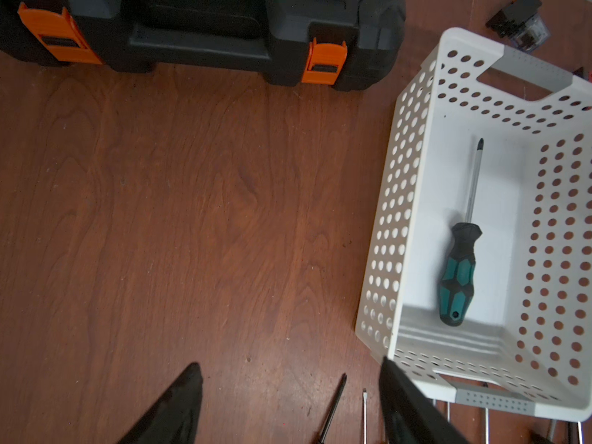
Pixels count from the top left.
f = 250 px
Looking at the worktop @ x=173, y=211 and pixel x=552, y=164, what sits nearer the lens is the worktop @ x=173, y=211.
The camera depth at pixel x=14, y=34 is 7.9 inches.
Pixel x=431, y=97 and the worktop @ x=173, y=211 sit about 10.3 inches from each other.
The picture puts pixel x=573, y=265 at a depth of 10.2 inches.
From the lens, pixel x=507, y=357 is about 11.6 inches away.
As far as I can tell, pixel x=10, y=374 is 8.6 inches from the camera.
